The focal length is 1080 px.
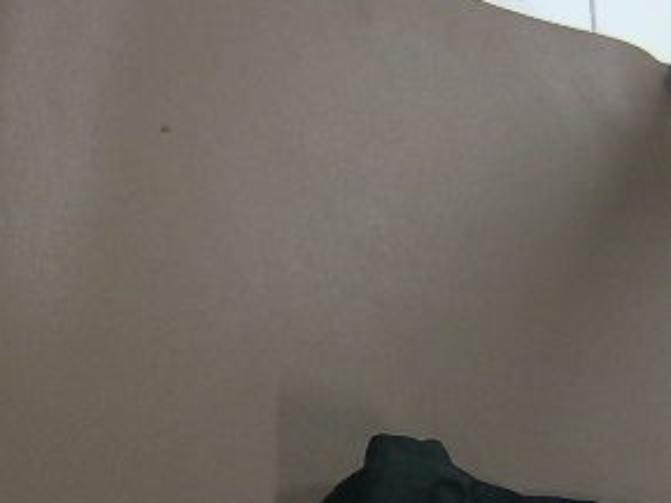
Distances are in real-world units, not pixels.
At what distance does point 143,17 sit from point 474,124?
0.489 feet

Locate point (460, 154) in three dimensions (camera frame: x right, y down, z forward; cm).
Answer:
(5.2, -4.1, 46.5)

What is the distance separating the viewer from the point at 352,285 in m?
0.415

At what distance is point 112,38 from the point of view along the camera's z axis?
0.413 m

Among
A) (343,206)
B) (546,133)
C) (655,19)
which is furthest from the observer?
(655,19)

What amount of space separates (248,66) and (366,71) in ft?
0.179

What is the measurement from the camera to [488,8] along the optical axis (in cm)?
50.9

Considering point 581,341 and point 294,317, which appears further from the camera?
point 581,341

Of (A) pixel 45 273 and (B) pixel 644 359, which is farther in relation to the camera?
(B) pixel 644 359

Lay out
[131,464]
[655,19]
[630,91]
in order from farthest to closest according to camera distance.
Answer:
[655,19]
[630,91]
[131,464]

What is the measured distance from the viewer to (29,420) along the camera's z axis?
0.339 metres

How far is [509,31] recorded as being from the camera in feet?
1.667

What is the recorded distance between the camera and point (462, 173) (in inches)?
18.17

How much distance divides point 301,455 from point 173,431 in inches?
1.88

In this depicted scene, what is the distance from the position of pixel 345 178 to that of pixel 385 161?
2.2 centimetres

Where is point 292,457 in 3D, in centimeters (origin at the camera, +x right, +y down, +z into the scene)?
(-1.5, 7.2, 37.7)

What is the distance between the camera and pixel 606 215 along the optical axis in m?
0.487

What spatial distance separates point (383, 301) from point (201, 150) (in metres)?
0.090

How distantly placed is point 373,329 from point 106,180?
0.376 ft

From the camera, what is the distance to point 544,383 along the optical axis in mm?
436

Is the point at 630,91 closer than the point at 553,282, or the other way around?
the point at 553,282

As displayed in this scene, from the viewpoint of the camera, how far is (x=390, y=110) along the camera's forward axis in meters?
0.458

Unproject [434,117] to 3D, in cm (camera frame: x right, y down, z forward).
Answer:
(4.2, -5.7, 46.8)
